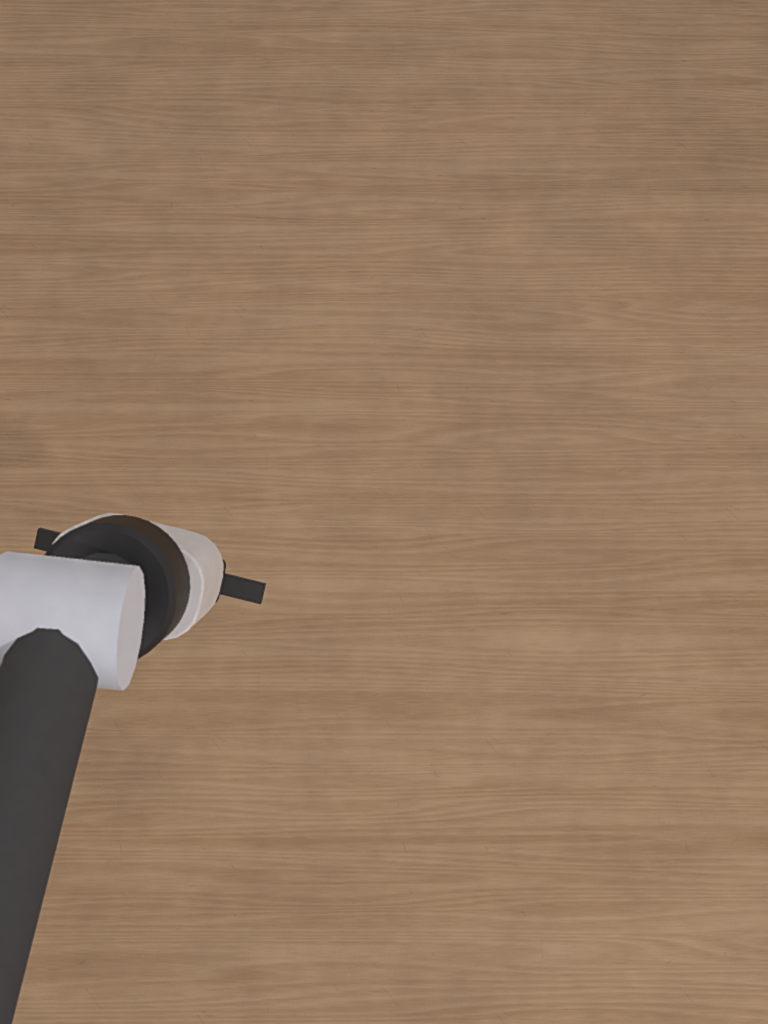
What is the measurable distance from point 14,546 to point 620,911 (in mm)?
460

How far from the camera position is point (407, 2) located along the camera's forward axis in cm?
139.9

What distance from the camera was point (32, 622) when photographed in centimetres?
68.5

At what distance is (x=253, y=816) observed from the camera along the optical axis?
1.018m

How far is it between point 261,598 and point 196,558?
0.222 feet

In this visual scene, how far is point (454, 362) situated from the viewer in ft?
3.943

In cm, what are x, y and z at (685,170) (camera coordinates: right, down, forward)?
(23.6, -26.7, 130.4)

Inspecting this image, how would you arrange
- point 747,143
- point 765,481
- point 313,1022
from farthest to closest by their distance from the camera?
1. point 747,143
2. point 765,481
3. point 313,1022

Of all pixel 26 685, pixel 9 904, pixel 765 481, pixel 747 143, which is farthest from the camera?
pixel 747 143

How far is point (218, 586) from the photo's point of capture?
0.870 m

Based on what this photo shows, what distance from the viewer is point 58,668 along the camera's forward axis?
675mm

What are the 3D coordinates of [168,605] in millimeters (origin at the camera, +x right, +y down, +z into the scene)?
(-101, 44, 778)

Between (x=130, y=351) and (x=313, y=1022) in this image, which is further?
(x=130, y=351)

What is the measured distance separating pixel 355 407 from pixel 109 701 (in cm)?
27.6

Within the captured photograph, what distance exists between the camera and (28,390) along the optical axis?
3.883ft

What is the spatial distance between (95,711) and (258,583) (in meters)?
0.228

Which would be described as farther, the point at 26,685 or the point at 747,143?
the point at 747,143

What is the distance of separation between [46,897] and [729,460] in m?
0.542

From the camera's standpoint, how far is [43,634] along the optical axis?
68.2 cm

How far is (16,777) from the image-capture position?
0.643 m

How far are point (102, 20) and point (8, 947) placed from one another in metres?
0.963

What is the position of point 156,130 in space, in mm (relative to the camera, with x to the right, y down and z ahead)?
(-180, -302, 1318)

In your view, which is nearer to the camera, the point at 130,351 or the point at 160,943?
the point at 160,943
